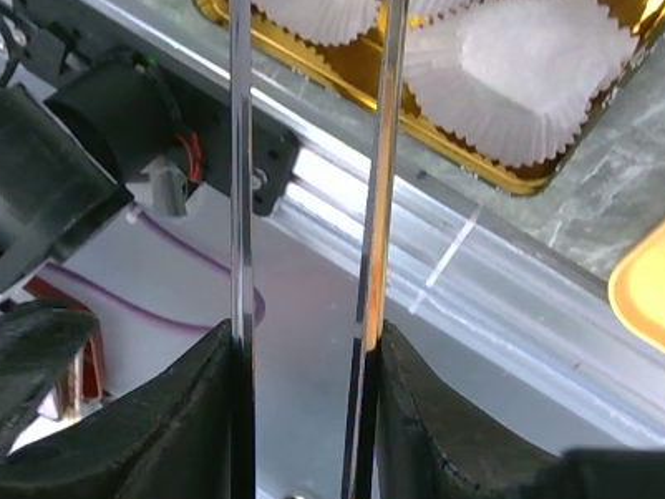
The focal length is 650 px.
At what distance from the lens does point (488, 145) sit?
275 millimetres

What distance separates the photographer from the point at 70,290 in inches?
24.37

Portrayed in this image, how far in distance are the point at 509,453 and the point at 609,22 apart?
8.09 inches

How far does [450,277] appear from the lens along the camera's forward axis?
0.38 metres

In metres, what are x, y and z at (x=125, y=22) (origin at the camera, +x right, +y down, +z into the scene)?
(-0.119, -0.130, 0.373)

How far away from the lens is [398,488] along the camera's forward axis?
9.4cm

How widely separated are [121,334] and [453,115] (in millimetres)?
459

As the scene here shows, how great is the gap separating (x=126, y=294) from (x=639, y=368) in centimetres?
41.3

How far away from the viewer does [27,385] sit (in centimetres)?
10.5

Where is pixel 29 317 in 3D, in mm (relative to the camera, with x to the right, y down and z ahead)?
(-47, 11, 101)

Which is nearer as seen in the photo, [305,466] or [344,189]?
[344,189]

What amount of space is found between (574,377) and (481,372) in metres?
0.06

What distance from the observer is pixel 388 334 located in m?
0.13

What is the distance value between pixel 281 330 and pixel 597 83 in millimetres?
312

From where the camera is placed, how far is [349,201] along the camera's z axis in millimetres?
384

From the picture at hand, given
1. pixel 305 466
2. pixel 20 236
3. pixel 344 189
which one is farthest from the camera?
pixel 305 466

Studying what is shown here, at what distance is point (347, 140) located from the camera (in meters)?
0.36

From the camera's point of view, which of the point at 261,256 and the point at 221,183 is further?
the point at 261,256

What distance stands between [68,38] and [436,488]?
0.40m

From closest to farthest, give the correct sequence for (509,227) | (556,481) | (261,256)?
(556,481) → (509,227) → (261,256)

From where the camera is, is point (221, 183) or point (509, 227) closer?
point (509, 227)

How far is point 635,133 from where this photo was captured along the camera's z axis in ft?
0.92

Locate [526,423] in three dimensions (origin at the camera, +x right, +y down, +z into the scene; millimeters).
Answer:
(130, 116, 435)
